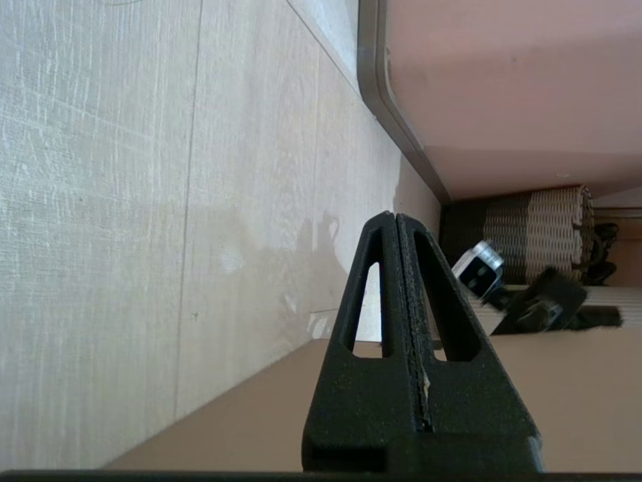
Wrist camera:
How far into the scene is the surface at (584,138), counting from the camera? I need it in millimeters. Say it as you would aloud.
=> Seven hundred sixty-seven millimetres
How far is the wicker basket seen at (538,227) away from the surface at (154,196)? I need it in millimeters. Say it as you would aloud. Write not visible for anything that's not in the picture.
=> One thousand fifty-two millimetres
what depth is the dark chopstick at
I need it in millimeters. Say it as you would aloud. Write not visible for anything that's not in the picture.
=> not visible
